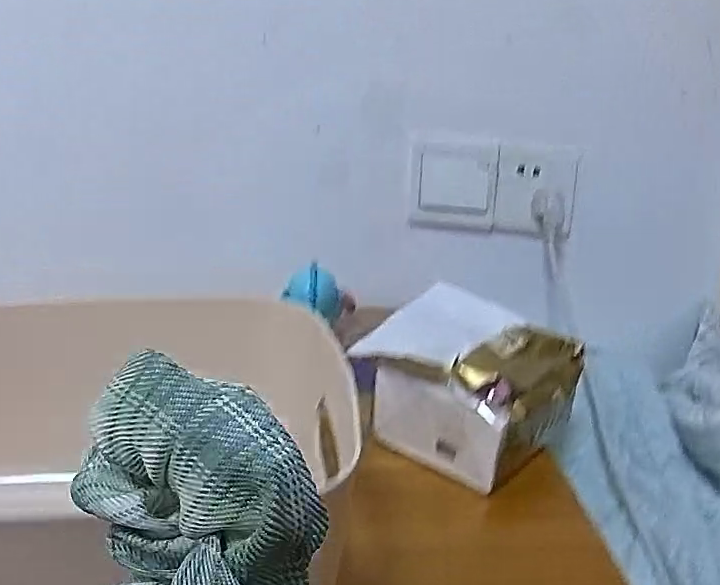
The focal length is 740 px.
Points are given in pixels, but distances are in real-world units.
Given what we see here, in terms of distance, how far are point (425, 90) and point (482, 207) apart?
12.9 cm

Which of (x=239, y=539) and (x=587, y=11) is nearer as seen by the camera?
(x=239, y=539)

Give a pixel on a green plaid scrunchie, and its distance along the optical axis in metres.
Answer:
(204, 498), 0.114 metres

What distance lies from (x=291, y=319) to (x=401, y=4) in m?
0.405

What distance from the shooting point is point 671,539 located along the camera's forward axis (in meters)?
0.494

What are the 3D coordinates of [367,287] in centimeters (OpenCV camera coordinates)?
(0.8, -0.5, 75.8)

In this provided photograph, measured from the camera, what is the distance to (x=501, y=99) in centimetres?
71.8

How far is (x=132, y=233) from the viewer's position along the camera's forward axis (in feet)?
2.305

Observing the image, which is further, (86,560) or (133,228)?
(133,228)

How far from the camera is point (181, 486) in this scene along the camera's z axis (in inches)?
4.55

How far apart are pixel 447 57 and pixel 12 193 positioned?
0.436 m

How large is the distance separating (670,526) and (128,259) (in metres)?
0.541

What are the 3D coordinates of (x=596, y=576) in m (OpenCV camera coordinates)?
(0.141, 0.151, 0.391)

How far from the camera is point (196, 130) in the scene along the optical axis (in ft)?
2.238

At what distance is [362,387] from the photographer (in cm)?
58.1

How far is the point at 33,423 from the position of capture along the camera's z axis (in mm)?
410

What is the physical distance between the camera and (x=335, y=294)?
65.4 cm

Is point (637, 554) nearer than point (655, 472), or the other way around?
point (637, 554)
